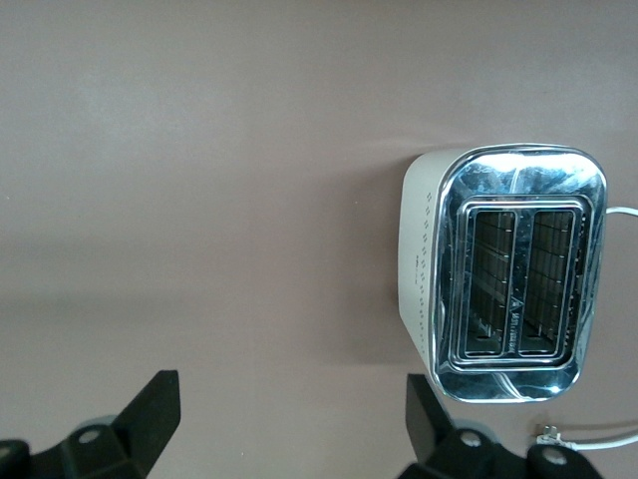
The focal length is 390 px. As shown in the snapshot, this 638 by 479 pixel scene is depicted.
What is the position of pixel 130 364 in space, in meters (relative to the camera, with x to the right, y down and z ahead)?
(-0.278, 0.179, 0.556)

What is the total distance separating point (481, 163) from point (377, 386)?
37.4 centimetres

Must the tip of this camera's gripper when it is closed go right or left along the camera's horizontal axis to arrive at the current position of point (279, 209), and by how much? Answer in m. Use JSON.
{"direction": "left", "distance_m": 0.045}

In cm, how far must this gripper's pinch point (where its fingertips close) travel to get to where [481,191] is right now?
24.6

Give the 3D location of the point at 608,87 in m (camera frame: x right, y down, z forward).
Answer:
(0.363, -0.195, 0.484)

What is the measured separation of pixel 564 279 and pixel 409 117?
26.2 cm

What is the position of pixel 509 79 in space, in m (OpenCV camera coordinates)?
(0.237, -0.203, 0.481)

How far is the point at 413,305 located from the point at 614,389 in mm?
397

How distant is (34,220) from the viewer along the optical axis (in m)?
0.512

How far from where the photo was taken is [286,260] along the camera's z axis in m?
0.527

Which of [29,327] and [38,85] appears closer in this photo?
[38,85]

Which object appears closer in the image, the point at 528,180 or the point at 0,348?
the point at 528,180

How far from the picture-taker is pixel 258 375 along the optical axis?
0.562 metres

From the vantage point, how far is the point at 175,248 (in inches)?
20.54

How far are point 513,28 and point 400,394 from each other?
0.514 meters

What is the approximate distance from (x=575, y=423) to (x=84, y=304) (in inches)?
29.42

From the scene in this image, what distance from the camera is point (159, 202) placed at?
1.669 feet

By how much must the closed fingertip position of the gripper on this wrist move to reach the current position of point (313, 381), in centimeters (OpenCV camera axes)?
(-0.1, 14.6, 40.1)

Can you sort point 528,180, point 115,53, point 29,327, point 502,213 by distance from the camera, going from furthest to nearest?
point 29,327, point 115,53, point 502,213, point 528,180

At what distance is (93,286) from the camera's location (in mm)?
532

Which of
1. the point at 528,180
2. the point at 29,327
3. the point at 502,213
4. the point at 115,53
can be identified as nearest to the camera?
the point at 528,180

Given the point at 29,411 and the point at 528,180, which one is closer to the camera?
the point at 528,180

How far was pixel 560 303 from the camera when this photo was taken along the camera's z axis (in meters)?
0.361

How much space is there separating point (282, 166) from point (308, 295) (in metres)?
0.180

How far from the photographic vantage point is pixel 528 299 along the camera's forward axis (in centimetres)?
39.9

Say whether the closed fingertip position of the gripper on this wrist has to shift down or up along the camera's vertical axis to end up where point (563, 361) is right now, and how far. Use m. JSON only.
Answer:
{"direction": "down", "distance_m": 0.056}

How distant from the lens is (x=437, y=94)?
48.4 cm
